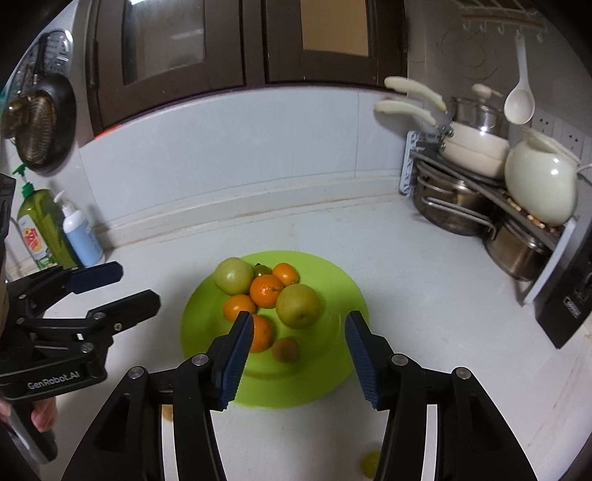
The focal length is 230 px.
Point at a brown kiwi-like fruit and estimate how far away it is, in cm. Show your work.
Position in the image: (284, 349)
Edges: (271, 350), (299, 350)
Apparent span = 299 − 271 = 28 px
Physical span ≈ 2.8 cm
Depth = focal length × physical span ÷ apparent span = 230 × 2.8 ÷ 28 = 23.0 cm
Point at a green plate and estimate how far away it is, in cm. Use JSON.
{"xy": [270, 383], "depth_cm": 19.6}
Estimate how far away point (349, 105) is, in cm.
38.1
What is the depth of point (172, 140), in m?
0.34
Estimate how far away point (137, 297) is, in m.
0.11
